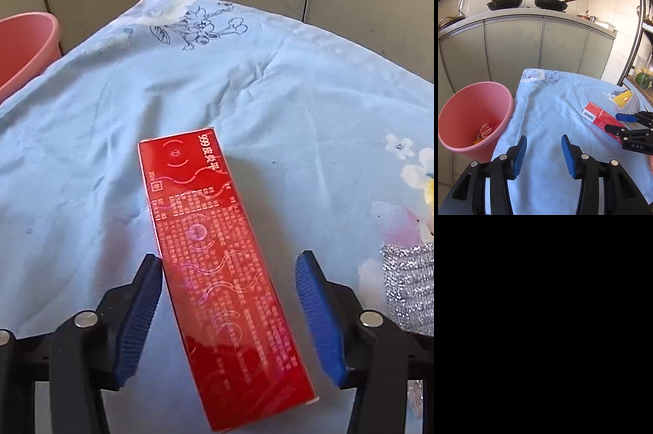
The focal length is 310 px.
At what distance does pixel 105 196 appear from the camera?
0.163 m

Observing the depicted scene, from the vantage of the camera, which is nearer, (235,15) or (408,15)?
(235,15)

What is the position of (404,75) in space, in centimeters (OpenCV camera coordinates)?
(15.1, -10.9, 19.8)

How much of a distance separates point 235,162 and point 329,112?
78 millimetres

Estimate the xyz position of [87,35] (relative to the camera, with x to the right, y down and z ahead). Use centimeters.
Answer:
(-41.6, -55.5, 79.5)

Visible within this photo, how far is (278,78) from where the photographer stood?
0.680ft

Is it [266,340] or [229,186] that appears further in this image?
[229,186]

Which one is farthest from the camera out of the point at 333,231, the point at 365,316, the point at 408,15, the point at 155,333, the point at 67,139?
the point at 408,15

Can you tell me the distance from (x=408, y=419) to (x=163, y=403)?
11.6 cm

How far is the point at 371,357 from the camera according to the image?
0.066 m

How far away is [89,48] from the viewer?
0.221m

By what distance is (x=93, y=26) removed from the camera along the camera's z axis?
0.762 meters

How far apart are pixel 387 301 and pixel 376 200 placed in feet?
0.193

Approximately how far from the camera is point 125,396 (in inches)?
4.63

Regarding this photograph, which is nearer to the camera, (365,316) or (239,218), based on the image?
(365,316)

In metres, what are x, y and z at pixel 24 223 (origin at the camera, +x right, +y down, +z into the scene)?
(-0.111, 0.007, 0.156)

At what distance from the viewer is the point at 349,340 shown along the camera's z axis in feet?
0.245

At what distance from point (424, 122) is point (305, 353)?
0.580 feet

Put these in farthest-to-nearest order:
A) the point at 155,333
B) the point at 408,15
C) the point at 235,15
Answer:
the point at 408,15
the point at 235,15
the point at 155,333

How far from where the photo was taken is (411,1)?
0.470 metres

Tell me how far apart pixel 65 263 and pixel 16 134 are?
0.115 metres

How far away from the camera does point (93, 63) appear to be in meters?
0.219

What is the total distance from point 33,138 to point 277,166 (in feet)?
0.543
